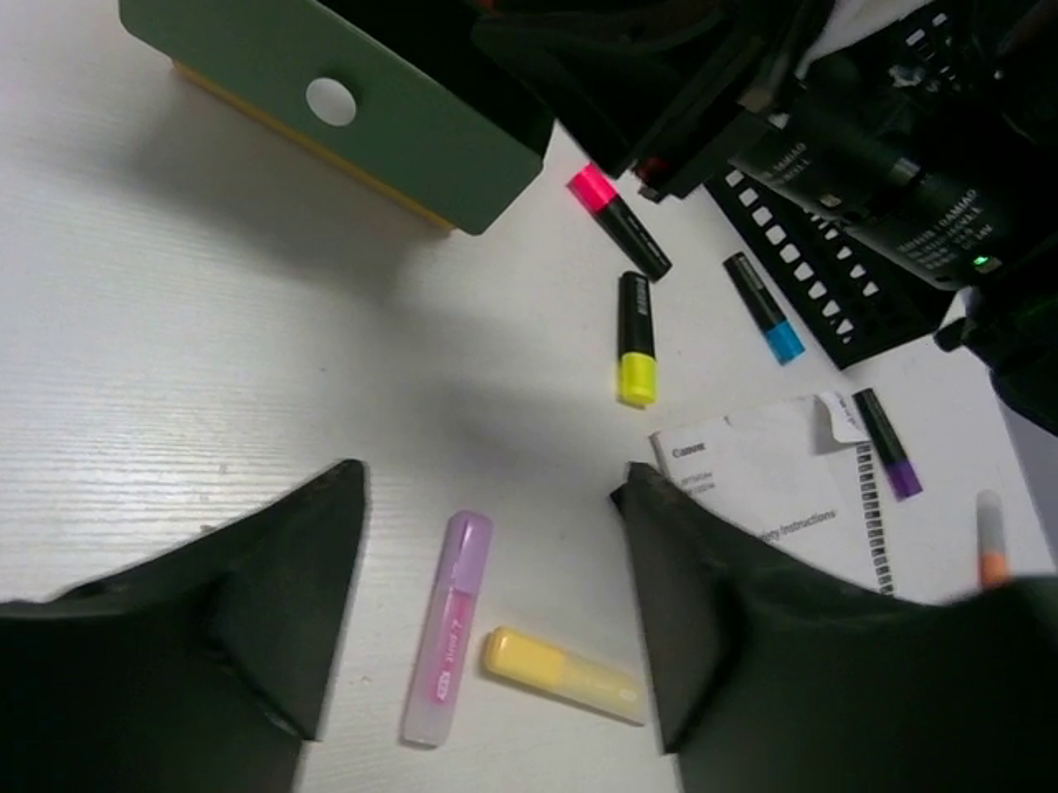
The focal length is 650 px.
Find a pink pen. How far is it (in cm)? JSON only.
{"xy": [447, 635], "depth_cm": 33.4}
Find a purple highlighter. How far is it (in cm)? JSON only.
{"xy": [905, 483], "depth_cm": 58.8}
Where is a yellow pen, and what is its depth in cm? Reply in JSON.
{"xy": [523, 660], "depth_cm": 34.4}
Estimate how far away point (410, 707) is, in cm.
32.1
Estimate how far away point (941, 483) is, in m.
0.641
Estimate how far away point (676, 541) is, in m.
0.100
